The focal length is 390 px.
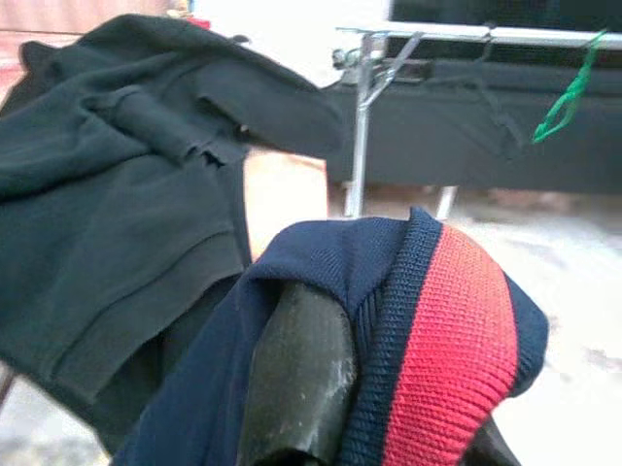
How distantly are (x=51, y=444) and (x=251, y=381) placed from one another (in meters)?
0.969

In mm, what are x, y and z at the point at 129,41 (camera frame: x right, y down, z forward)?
(-171, -183, 361)

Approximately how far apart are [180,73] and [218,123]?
0.208 feet

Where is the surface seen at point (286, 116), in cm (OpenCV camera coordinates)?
(-2.3, -10.5, 33.9)

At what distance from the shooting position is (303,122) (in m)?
0.340

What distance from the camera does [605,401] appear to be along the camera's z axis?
0.947 m

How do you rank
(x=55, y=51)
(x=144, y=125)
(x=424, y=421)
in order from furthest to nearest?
(x=55, y=51)
(x=144, y=125)
(x=424, y=421)

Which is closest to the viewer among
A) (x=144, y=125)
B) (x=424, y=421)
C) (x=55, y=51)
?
(x=424, y=421)

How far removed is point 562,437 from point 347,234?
1068 mm

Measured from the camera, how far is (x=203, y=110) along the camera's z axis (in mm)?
343

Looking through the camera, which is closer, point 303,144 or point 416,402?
point 416,402

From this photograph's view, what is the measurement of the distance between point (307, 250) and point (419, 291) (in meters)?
0.023

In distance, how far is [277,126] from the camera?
337 mm

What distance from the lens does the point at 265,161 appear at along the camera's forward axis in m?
0.320

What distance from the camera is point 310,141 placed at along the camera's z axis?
0.339 meters

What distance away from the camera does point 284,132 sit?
1.104 ft

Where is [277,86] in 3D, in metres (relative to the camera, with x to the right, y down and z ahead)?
(-0.031, -0.132, 0.344)

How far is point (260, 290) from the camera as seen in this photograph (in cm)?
7.9

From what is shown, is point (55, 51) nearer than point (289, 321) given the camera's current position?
No

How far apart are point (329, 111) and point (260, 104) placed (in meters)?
0.060

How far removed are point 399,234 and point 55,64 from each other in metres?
0.395

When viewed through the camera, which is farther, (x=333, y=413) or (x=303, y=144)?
(x=303, y=144)

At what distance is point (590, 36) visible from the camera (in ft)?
2.483
